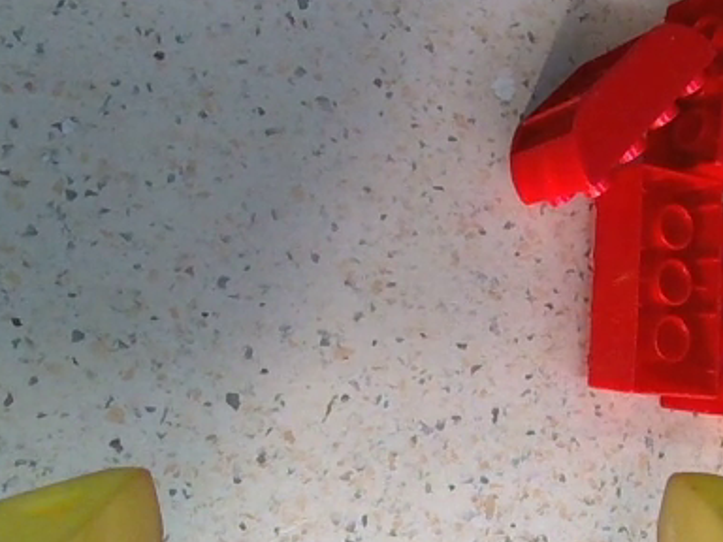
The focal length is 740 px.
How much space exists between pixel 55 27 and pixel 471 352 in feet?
0.438

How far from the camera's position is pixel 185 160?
18.0cm

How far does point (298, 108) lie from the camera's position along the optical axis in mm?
191

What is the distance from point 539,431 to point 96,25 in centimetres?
15.9

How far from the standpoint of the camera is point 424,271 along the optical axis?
20.1 centimetres

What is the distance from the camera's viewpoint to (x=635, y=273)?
198 millimetres

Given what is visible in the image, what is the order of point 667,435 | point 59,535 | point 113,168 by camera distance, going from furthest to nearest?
1. point 667,435
2. point 113,168
3. point 59,535

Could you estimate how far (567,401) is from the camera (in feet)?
0.701

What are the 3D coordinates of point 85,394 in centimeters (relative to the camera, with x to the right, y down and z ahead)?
(-6.2, 2.8, 17.0)

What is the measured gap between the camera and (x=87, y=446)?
0.554 ft

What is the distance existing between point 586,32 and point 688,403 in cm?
11.8

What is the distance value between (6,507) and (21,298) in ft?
0.313

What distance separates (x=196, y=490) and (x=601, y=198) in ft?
0.448

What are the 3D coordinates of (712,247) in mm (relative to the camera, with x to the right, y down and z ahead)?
(103, -7, 210)

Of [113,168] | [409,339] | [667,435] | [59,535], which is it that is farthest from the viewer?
[667,435]

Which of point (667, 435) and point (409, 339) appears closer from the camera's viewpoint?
point (409, 339)

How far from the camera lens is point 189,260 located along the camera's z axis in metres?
0.179

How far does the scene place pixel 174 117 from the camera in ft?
0.591

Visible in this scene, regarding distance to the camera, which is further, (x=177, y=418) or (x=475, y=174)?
(x=475, y=174)

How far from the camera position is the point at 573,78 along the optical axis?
217 millimetres

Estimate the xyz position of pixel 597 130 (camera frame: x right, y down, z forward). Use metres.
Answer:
(0.061, -0.036, 0.185)

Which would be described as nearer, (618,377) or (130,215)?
(130,215)

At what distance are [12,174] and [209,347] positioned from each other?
0.059 metres
